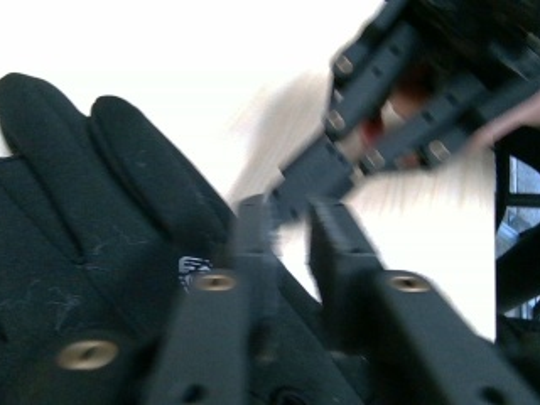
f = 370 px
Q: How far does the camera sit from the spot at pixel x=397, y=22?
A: I'd estimate 141 mm.
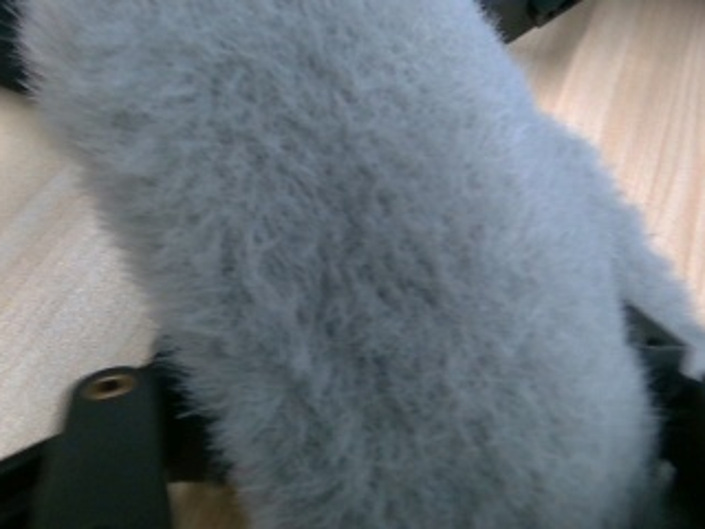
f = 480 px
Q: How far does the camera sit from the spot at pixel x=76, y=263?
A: I'd estimate 106 mm.
